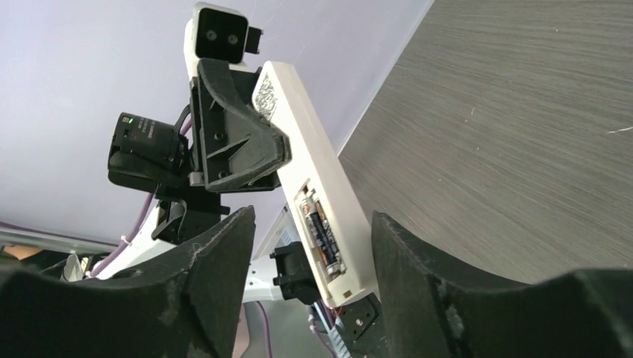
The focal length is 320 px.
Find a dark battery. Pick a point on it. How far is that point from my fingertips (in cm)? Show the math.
Where the fingertips would meet: pixel (311, 216), depth ≈ 14.9 cm
Dark battery: pixel (310, 214), depth ≈ 16.7 cm
Forward = object depth − fingertip depth = 16.7 − 14.9 = 1.8 cm
Right of the fingertips ≈ -0.1 cm
Down from the fingertips ≈ 0.1 cm
Distance = √(forward² + right² + down²) = √(1.8² + (-0.1)² + 0.1²) = 1.8 cm
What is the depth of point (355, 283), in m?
0.139
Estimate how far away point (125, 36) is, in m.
0.559
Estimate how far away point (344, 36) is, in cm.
70.1
